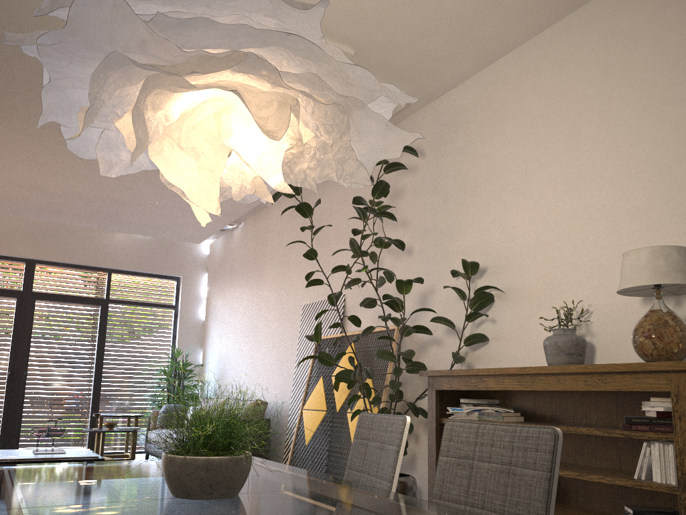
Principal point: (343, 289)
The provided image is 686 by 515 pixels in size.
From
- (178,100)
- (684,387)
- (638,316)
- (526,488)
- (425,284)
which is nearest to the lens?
(526,488)

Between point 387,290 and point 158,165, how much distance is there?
405cm

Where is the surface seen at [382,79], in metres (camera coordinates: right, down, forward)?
(0.32, -1.73, 4.88)

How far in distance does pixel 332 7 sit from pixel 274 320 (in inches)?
173

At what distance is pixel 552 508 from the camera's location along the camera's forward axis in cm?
141

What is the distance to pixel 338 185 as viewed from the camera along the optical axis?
6.55 metres

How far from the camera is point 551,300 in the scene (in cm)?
387

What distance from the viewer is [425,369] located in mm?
4296

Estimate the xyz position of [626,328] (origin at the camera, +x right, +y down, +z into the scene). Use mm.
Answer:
(1621, 221, 3390)

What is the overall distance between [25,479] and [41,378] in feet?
26.4

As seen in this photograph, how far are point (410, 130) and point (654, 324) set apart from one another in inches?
125

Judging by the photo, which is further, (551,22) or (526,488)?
(551,22)

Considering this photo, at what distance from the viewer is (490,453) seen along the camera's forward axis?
163 centimetres

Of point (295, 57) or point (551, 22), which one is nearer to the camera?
point (295, 57)

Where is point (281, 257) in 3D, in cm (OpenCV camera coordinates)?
(-79, -42, 766)

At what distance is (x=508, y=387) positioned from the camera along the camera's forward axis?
3552 millimetres

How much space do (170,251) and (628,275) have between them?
8269 mm

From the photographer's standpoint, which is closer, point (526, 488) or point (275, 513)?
point (275, 513)

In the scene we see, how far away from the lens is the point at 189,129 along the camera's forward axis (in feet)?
4.95

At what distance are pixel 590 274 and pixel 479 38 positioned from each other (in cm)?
192

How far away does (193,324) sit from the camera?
395 inches

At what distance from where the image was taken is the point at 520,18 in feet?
13.3

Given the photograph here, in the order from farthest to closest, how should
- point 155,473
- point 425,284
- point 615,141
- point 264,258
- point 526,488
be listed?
point 264,258 → point 425,284 → point 615,141 → point 155,473 → point 526,488
